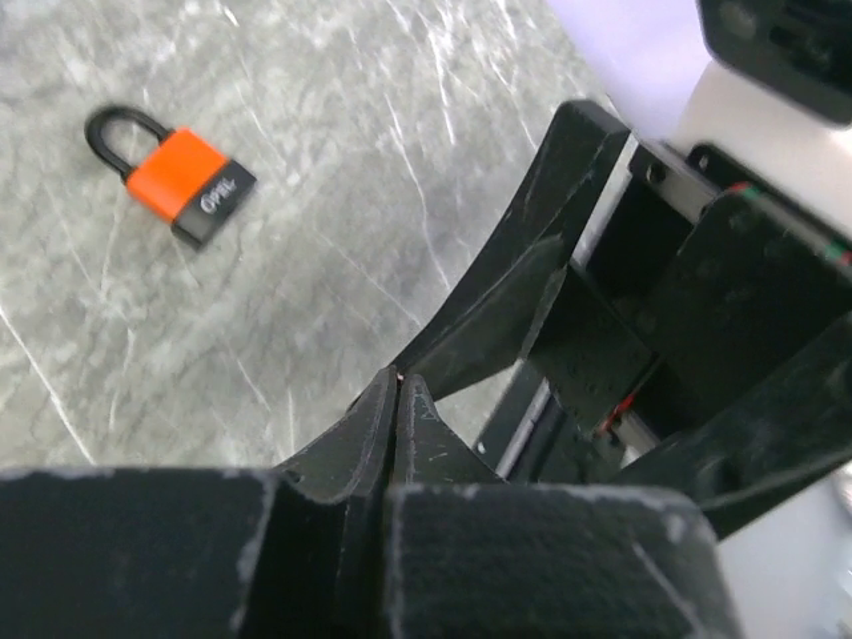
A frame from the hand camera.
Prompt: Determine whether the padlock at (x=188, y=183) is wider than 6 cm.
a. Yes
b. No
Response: b

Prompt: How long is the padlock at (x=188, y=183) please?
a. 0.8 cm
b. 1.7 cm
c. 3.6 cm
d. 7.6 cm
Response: d

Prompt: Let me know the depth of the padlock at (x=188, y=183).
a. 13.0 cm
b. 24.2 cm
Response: b

